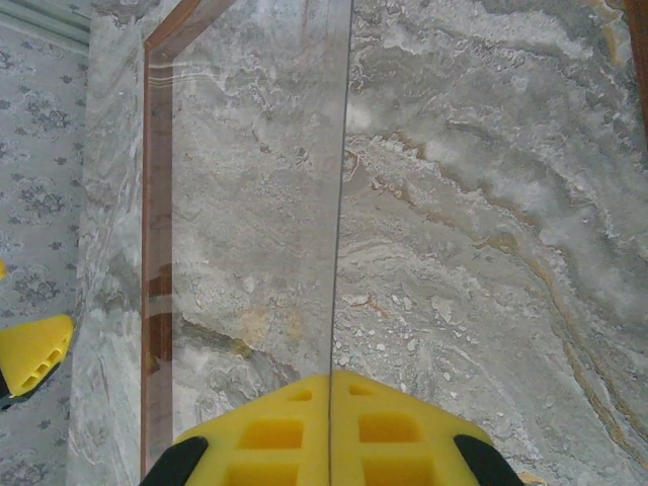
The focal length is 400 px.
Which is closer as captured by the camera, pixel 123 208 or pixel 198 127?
pixel 198 127

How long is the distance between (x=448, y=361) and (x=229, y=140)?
19.6 cm

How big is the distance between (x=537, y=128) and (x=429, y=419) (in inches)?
4.34

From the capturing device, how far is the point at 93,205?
0.45m

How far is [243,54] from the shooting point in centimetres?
26.0

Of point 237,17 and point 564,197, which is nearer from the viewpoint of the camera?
point 564,197

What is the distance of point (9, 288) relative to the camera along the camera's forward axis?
1.582 feet

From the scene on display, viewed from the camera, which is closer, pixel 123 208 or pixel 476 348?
pixel 476 348

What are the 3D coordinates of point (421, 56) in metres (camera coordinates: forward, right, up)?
(0.167, 0.041, 0.080)

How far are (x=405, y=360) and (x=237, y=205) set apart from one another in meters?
0.15

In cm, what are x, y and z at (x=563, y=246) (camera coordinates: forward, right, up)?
(12.7, 7.7, -0.1)

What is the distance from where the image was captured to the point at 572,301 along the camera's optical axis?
0.406 ft

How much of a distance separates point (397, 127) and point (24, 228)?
52.6cm

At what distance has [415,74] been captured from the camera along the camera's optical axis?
168mm

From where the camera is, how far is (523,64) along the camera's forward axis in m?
0.14

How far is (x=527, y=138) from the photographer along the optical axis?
0.14m

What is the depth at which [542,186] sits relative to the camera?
132 millimetres
